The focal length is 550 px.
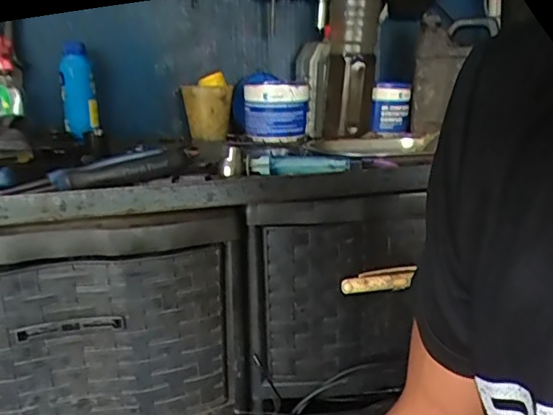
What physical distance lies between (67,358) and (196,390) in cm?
13.7

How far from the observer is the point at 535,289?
9.40 inches

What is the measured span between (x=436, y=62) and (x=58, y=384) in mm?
697

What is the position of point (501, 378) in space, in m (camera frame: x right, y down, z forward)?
(0.110, 0.083, 0.268)

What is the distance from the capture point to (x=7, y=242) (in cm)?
49.2

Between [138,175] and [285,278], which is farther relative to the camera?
[285,278]

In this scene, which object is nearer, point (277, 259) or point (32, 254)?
point (32, 254)

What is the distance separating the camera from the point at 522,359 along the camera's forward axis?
0.25m

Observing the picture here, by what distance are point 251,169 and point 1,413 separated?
339mm

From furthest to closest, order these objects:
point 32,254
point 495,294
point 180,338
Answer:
point 180,338, point 32,254, point 495,294

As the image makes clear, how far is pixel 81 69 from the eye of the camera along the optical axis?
31.04 inches

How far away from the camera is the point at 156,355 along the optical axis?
1.820 ft

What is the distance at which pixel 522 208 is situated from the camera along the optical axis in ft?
0.79

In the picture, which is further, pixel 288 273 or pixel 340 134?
pixel 340 134

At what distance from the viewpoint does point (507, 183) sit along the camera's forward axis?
246 millimetres

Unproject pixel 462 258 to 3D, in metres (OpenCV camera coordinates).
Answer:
(0.096, 0.026, 0.283)

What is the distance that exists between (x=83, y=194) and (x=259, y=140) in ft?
1.29

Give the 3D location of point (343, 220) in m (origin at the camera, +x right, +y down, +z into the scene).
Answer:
(0.070, 0.013, 0.580)

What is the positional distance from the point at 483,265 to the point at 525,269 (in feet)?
0.08

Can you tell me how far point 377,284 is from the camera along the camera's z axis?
583 mm

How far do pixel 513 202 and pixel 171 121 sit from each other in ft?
2.46

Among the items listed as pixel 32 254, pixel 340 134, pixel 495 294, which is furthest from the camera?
pixel 340 134

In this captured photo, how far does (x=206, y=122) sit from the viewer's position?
852 mm
